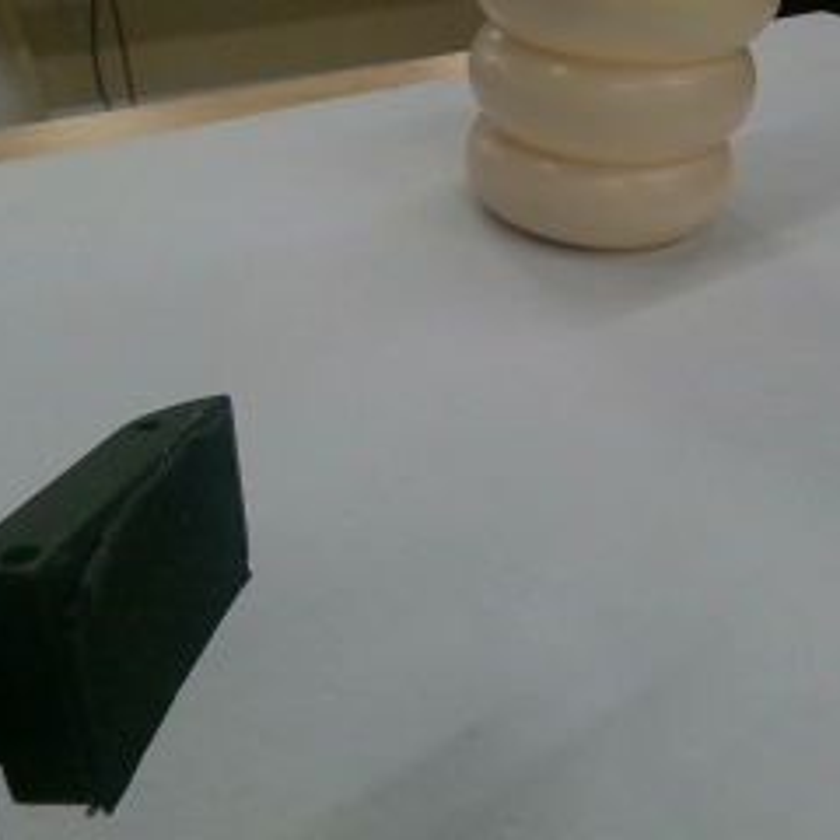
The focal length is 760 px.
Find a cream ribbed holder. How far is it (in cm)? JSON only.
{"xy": [614, 78], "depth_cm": 24.1}
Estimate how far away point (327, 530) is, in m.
0.176
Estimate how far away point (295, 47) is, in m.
1.461
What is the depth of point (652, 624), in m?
0.162
